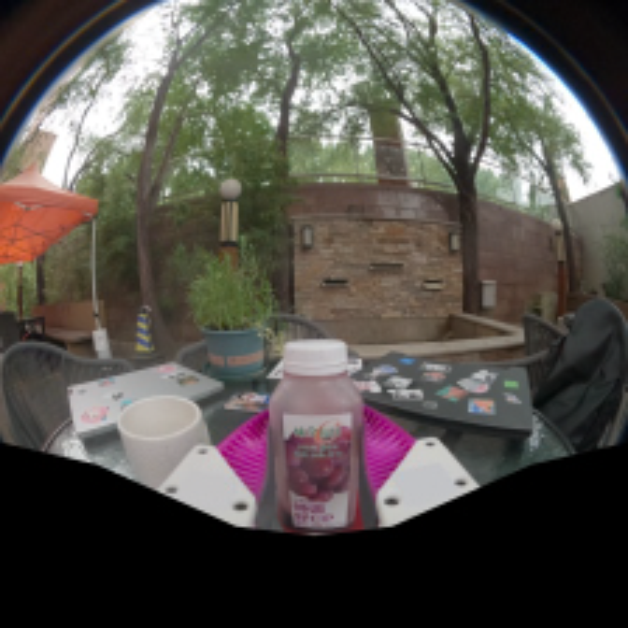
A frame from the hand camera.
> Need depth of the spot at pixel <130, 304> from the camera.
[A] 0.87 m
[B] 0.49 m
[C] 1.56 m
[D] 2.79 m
[D]
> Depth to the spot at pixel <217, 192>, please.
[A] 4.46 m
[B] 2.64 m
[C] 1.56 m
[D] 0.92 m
[B]
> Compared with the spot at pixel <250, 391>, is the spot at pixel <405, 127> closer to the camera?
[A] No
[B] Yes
[A]
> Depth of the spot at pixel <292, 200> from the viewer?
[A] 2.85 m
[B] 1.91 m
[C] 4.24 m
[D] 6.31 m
[A]
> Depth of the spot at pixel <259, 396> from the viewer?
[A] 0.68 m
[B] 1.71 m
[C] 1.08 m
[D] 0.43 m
[D]
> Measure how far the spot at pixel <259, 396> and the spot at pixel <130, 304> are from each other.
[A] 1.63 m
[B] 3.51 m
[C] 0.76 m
[B]
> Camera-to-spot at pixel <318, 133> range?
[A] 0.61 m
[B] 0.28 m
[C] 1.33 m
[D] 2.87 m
[D]
